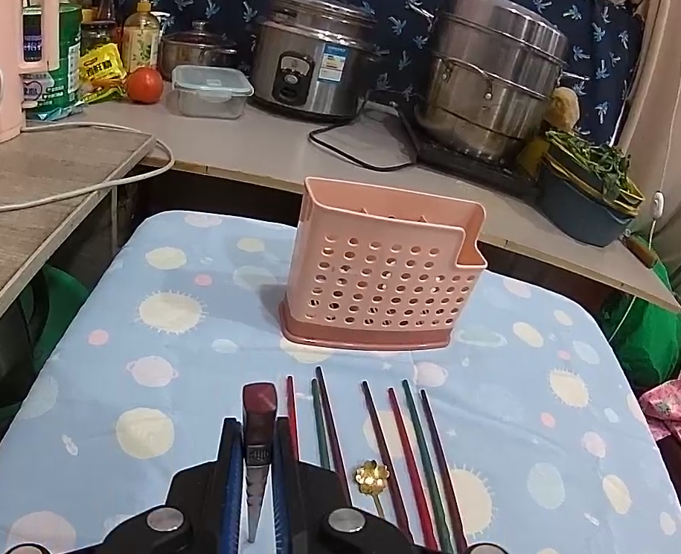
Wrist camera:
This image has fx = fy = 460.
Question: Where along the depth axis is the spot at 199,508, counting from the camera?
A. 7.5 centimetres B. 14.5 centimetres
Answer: A

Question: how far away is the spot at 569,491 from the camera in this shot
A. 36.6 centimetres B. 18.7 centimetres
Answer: A

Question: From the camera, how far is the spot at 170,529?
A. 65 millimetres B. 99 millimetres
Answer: A

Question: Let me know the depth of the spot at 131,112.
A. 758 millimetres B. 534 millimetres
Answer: A

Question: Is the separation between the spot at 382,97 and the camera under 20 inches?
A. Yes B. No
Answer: B

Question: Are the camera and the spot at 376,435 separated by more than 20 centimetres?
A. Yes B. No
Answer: A

